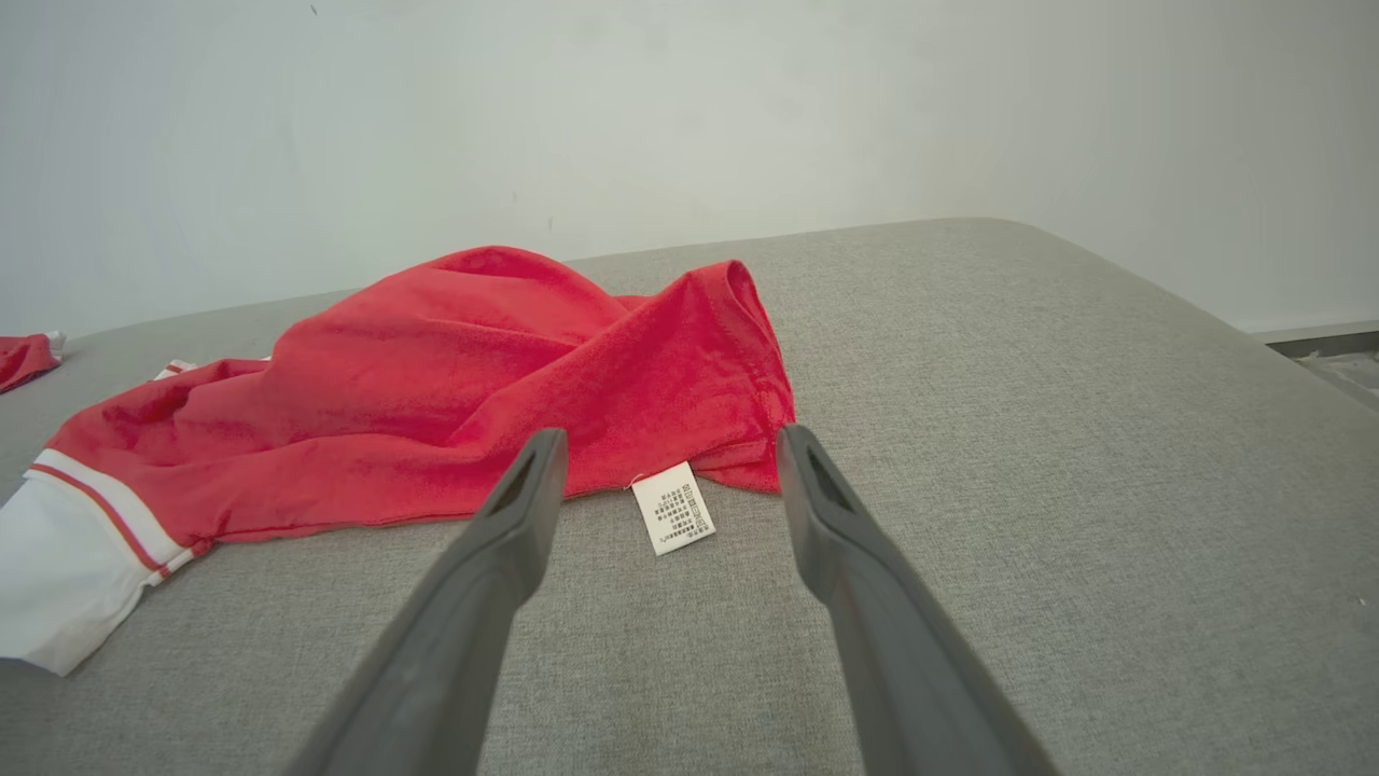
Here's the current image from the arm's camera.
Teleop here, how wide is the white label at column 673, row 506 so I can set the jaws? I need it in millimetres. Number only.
25
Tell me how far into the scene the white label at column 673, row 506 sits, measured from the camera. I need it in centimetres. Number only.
21.1
